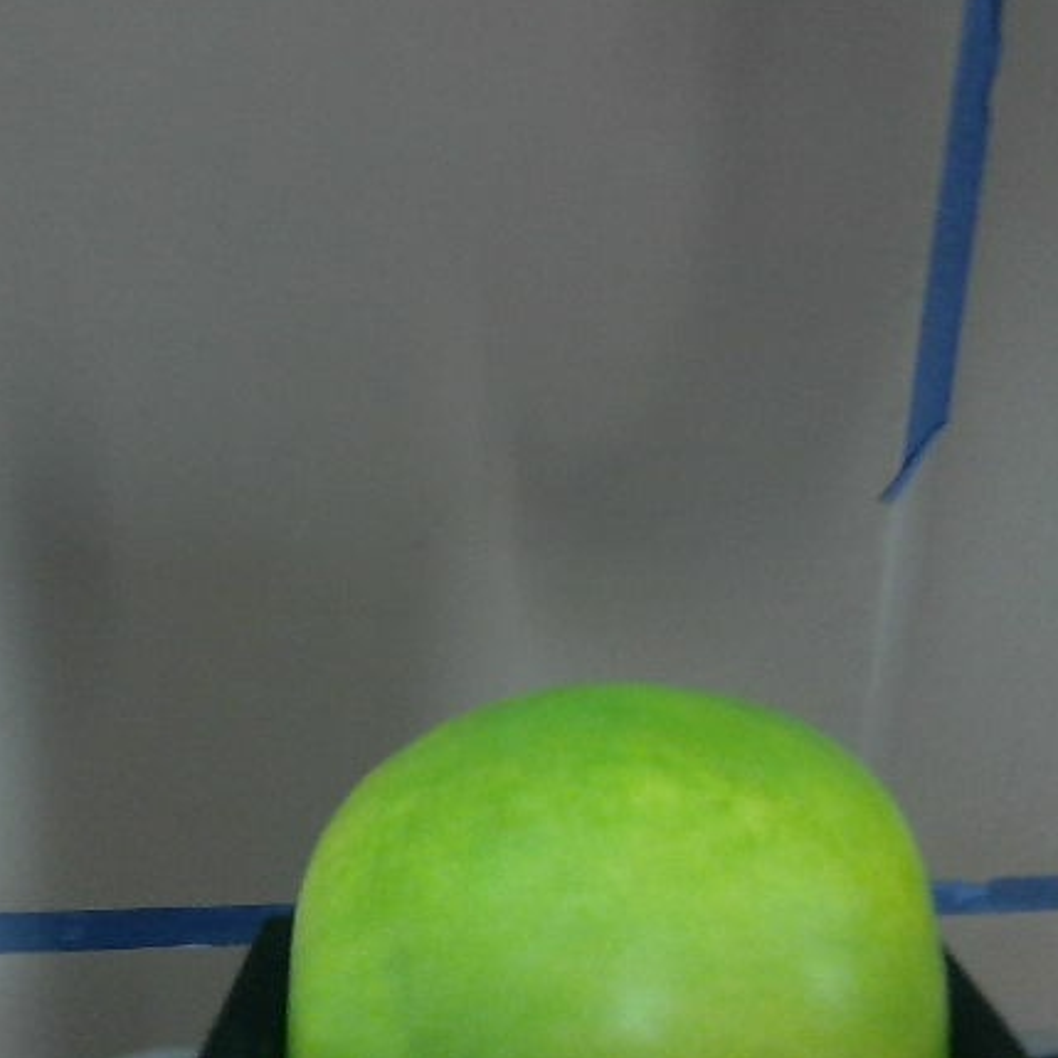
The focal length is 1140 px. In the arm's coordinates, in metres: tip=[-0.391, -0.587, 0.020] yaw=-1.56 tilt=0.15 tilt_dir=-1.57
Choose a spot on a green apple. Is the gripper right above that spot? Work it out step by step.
Green apple: pixel (612, 908)
Going straight down, the gripper lands at: (583, 954)
Offset right in the image ≈ -0.003 m
Offset up in the image ≈ 0.019 m
Image right, in the arm's axes = (cos(yaw), sin(yaw)) = (cos(-1.56), sin(-1.56)) = (0.011, -1.000)
Image up, in the arm's axes = (-sin(yaw), cos(yaw)) = (1.000, 0.011)
Move = offset right × image right + offset up × image up = -0.003 × (0.011, -1.000) + 0.019 × (1.000, 0.011) = (0.019, 0.003) m
Goal = tip + move = (-0.391, -0.587) + (0.019, 0.003) = (-0.372, -0.584) m
Length of the move = √(0.019² + 0.003²) = 0.019 m
Lined up (within 0.02 m)? 0.019 < 0.02, so yes
